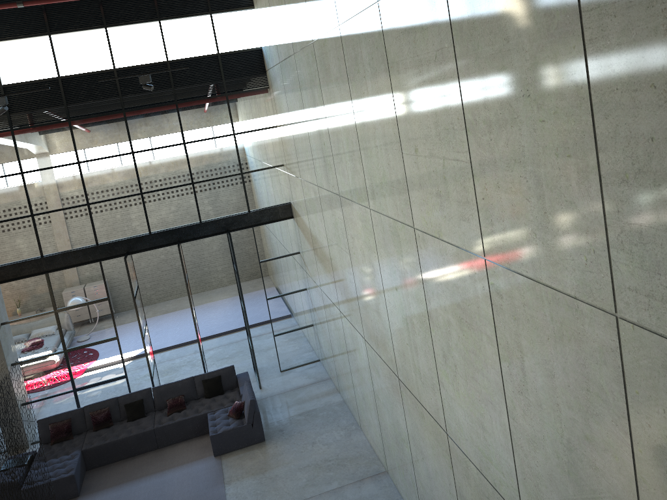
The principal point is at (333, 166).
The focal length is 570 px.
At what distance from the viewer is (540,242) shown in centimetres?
371

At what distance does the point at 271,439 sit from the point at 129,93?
7445mm

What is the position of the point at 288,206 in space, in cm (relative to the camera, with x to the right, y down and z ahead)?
(-103, 90, 1302)

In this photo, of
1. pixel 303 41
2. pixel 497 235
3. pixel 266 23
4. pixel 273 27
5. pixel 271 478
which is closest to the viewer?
pixel 497 235

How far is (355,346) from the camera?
9.55 m

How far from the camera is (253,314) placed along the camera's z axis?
17.1 m

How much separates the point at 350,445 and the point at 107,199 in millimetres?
6843

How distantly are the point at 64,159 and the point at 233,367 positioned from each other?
18.3 ft

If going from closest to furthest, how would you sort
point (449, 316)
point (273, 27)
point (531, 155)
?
point (531, 155), point (449, 316), point (273, 27)

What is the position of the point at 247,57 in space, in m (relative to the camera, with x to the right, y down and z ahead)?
(-1.90, -2.40, 12.57)

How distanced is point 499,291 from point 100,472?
946 centimetres

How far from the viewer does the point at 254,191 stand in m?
12.8

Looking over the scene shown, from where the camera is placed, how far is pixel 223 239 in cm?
2056

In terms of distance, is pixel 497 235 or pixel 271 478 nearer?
pixel 497 235

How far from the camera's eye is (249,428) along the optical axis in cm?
1047

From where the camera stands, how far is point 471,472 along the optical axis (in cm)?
565

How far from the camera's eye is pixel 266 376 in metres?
13.1

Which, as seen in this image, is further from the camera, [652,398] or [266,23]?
[266,23]

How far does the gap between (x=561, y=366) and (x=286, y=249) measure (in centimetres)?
969

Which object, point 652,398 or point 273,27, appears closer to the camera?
point 652,398

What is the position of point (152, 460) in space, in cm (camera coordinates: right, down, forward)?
(-335, 545, 1058)

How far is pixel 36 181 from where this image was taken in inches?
458

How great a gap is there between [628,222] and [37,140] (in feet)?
37.7
